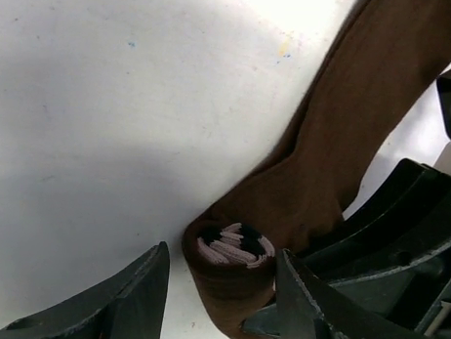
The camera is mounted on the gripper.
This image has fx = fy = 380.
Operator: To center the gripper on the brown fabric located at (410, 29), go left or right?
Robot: right
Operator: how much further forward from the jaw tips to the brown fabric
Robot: 111 mm
